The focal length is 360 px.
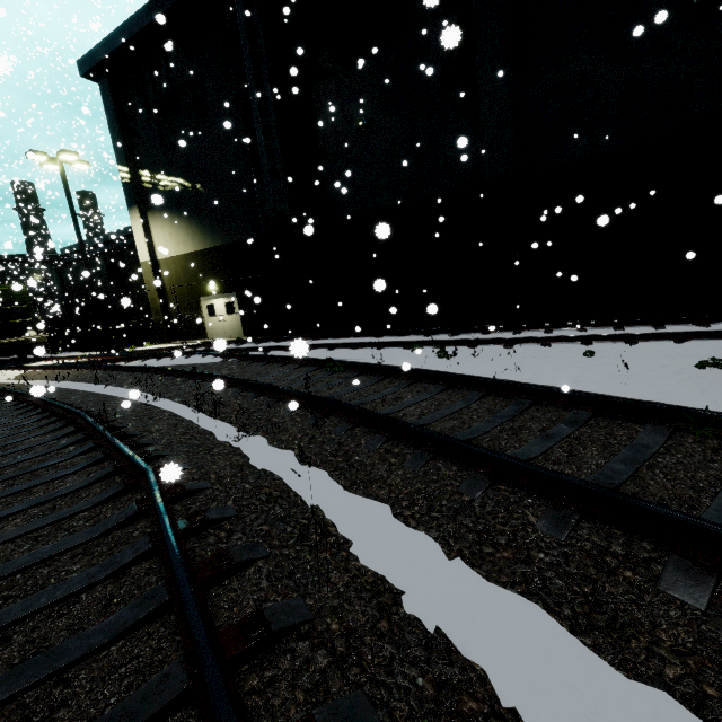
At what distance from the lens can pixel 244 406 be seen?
6.93 m

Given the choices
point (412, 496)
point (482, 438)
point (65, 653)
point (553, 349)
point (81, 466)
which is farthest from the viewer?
point (553, 349)

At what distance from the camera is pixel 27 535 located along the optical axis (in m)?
3.51

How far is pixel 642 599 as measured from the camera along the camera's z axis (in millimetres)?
2113

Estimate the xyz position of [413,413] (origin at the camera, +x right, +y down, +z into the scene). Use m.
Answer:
(0.79, 0.79, 5.44)

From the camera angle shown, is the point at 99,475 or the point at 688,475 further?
the point at 99,475

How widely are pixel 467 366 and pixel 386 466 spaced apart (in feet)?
16.1

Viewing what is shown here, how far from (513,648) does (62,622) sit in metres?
2.91

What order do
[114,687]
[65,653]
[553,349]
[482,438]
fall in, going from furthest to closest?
1. [553,349]
2. [482,438]
3. [65,653]
4. [114,687]

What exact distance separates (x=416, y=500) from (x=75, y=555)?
3.03m

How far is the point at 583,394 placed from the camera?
4664 millimetres

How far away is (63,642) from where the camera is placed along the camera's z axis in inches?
88.0

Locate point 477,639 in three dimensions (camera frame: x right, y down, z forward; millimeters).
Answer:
(670, 1595, 2070)

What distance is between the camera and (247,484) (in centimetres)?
404

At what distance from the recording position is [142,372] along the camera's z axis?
38.1 feet

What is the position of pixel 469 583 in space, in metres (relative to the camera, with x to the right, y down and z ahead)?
(0.74, 1.51, 2.45)

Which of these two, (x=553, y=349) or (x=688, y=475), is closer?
(x=688, y=475)

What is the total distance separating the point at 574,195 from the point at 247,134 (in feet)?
44.6

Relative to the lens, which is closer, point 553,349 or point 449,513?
point 449,513

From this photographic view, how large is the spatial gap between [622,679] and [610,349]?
7.61 m

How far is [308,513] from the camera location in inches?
135

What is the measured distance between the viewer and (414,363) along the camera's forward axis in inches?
360

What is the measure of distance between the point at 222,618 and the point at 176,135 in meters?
23.2
